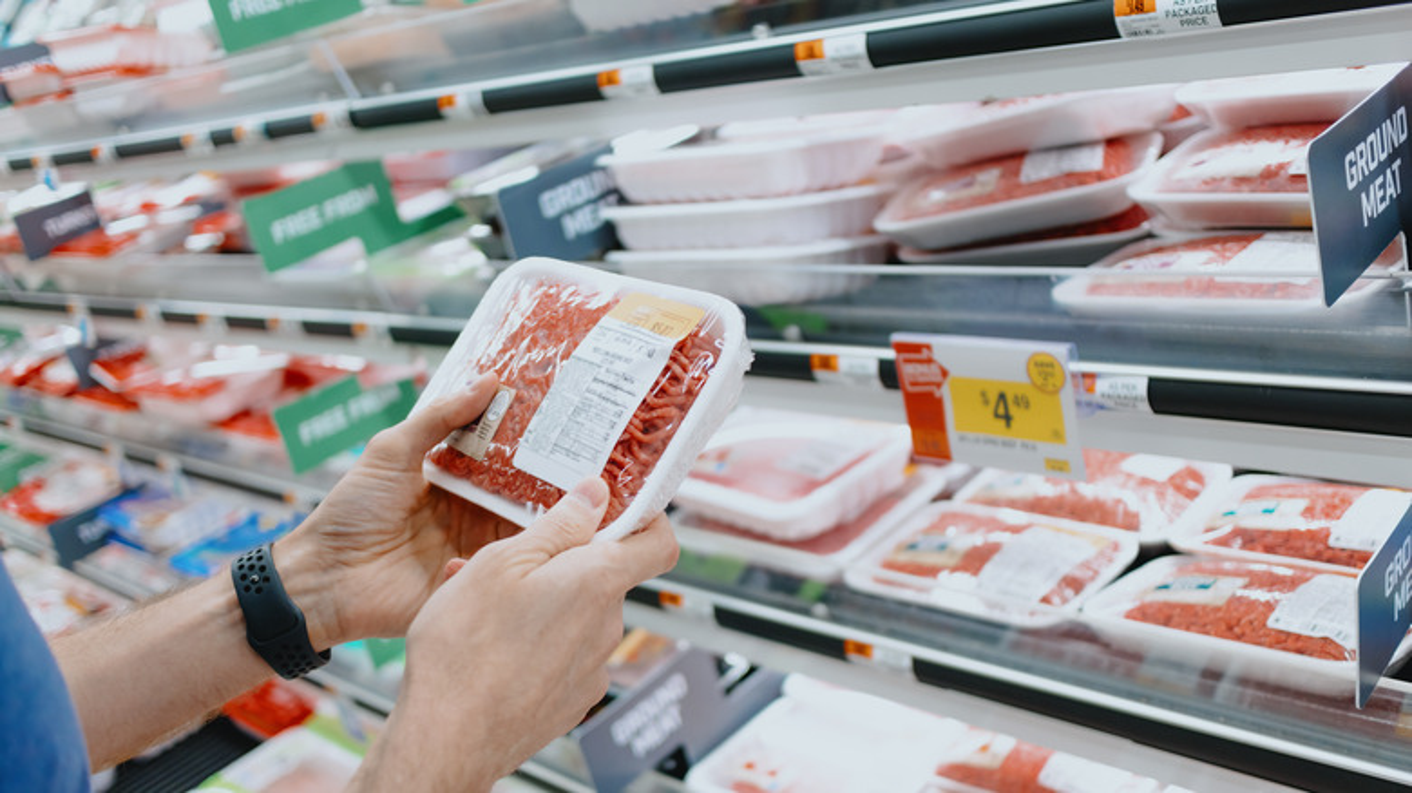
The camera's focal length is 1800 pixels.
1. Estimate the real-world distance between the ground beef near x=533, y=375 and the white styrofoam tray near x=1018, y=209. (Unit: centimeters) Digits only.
36.2
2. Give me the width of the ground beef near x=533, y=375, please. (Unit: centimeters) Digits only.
14.2
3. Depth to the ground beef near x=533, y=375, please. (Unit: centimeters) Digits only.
102.7
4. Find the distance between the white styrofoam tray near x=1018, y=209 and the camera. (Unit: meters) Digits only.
1.187
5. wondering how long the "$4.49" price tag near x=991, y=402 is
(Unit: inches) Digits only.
4.6
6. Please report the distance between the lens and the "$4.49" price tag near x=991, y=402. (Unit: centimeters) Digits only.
109.5
